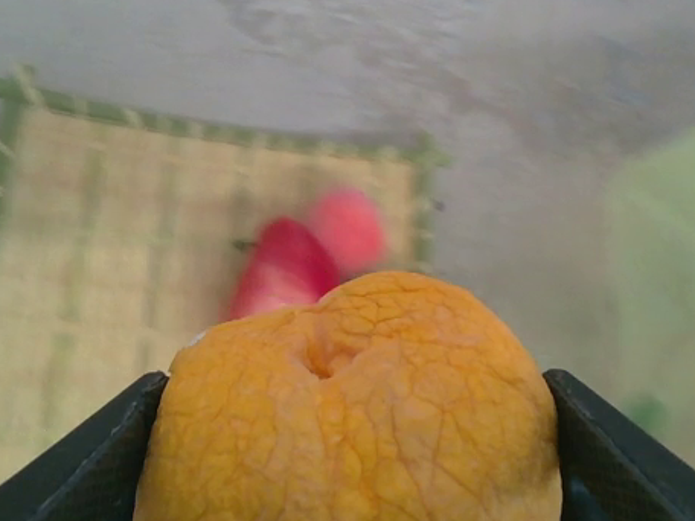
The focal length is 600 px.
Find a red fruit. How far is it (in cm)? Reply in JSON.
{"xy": [288, 271], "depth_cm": 23.4}
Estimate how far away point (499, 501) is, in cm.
7.3
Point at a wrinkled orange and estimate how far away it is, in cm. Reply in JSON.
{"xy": [371, 424], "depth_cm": 7.6}
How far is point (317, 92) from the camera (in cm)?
34.1
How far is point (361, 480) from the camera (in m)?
0.072
